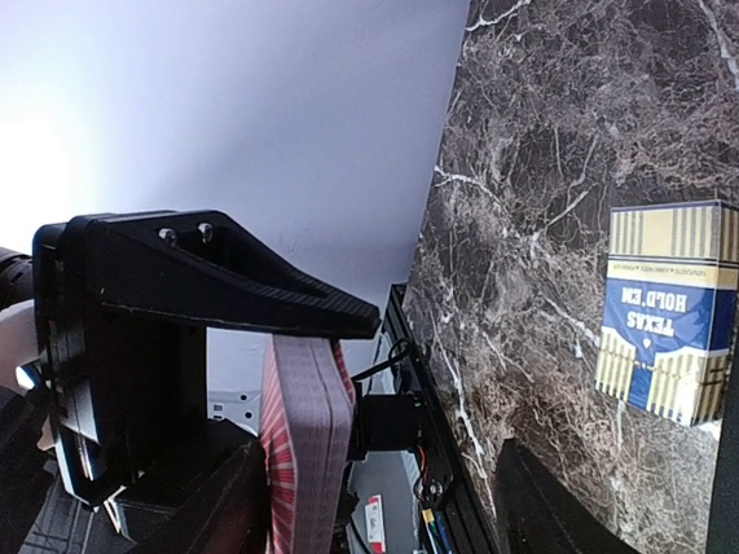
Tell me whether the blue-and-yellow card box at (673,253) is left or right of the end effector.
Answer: right
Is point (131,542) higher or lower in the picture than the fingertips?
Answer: lower
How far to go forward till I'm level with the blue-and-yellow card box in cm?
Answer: 7.9 centimeters
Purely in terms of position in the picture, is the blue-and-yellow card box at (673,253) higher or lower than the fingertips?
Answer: higher
